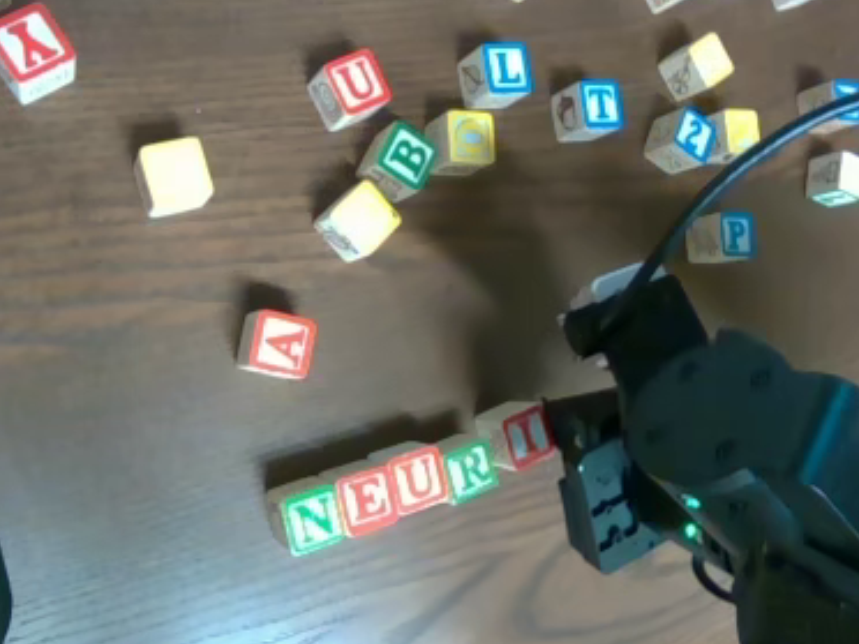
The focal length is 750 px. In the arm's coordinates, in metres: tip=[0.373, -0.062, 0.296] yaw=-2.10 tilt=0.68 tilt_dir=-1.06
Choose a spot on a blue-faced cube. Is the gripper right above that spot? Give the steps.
Blue-faced cube: pixel (495, 79)
Where the gripper would land: (128, 442)
Gap right in the image ~ 0.191 m
Gap up in the image ~ 0.209 m
Image right, in the arm's axes = (cos(yaw), sin(yaw)) = (cos(-2.10), sin(-2.10)) = (-0.505, -0.863)
Image up, in the arm's axes = (-sin(yaw), cos(yaw)) = (0.863, -0.505)
Move = gap right * image right + gap up * image up = 0.191 * (-0.505, -0.863) + 0.209 * (0.863, -0.505) = (0.084, -0.270) m
Target = tip + move = (0.373, -0.062) + (0.084, -0.270) = (0.457, -0.332) m
Length of the move = sqrt(0.084**2 + (-0.270)**2) = 0.283 m
Lined up (within 0.02 m)? 0.283 >= 0.02, so no
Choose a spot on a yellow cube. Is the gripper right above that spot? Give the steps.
Yellow cube: pixel (172, 174)
Where the gripper would land: (128, 442)
Gap right in the image ~ 0.011 m
Gap up in the image ~ 0.130 m
Image right, in the arm's axes = (cos(yaw), sin(yaw)) = (cos(-2.10), sin(-2.10)) = (-0.505, -0.863)
Image up, in the arm's axes = (-sin(yaw), cos(yaw)) = (0.863, -0.505)
Move = gap right * image right + gap up * image up = 0.011 * (-0.505, -0.863) + 0.130 * (0.863, -0.505) = (0.107, -0.075) m
Target = tip + move = (0.373, -0.062) + (0.107, -0.075) = (0.480, -0.137) m
Length of the move = sqrt(0.107**2 + (-0.075)**2) = 0.131 m
Lined up (within 0.02 m)? 0.131 >= 0.02, so no
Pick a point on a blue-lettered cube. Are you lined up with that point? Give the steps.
Blue-lettered cube: pixel (587, 114)
Where the gripper would land: (128, 442)
Gap right in the image ~ 0.257 m
Gap up in the image ~ 0.199 m
Image right, in the arm's axes = (cos(yaw), sin(yaw)) = (cos(-2.10), sin(-2.10)) = (-0.505, -0.863)
Image up, in the arm's axes = (-sin(yaw), cos(yaw)) = (0.863, -0.505)
Move = gap right * image right + gap up * image up = 0.257 * (-0.505, -0.863) + 0.199 * (0.863, -0.505) = (0.042, -0.322) m
Target = tip + move = (0.373, -0.062) + (0.042, -0.322) = (0.415, -0.384) m
Length of the move = sqrt(0.042**2 + (-0.322)**2) = 0.325 m
Lined up (within 0.02 m)? 0.325 >= 0.02, so no
